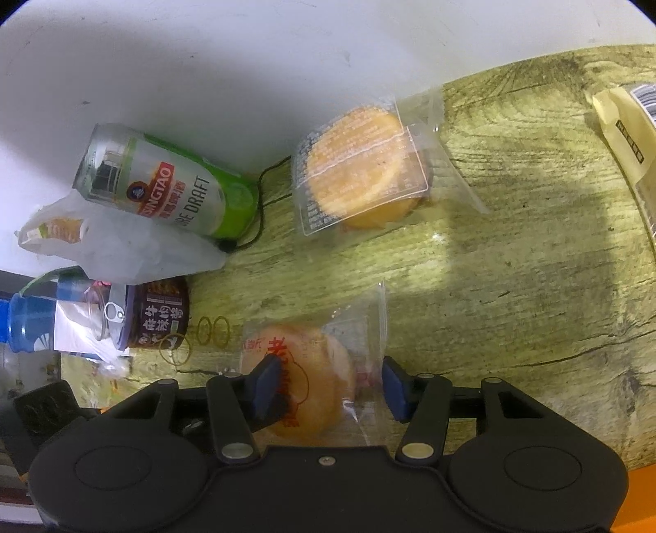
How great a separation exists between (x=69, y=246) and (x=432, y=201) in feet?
0.945

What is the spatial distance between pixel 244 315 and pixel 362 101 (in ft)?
0.636

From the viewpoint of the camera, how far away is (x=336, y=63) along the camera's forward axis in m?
0.155

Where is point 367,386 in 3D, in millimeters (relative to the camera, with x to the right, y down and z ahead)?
(18, 47, 142)

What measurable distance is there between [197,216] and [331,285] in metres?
0.122

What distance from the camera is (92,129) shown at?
0.553ft

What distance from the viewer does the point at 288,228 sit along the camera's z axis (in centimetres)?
23.7

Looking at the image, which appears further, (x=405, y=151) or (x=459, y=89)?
(x=459, y=89)

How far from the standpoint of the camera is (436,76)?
16.1cm

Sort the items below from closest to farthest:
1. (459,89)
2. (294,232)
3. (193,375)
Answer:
1. (459,89)
2. (294,232)
3. (193,375)

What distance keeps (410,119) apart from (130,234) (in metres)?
0.225

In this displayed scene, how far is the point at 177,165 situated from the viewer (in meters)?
0.194

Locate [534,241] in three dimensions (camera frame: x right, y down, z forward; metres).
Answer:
(0.102, -0.023, 0.126)

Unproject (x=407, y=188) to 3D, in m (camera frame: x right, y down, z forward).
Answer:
(0.037, -0.047, 0.137)

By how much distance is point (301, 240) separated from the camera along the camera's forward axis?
0.226m

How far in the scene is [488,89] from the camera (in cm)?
14.6

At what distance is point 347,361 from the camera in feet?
0.462

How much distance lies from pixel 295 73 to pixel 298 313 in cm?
16.5

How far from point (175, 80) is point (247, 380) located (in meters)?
0.191

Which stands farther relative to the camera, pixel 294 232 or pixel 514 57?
pixel 294 232

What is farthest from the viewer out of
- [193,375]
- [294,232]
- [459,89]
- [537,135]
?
[193,375]

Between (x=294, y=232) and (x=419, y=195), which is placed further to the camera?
(x=294, y=232)

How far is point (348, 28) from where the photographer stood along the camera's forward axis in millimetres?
127
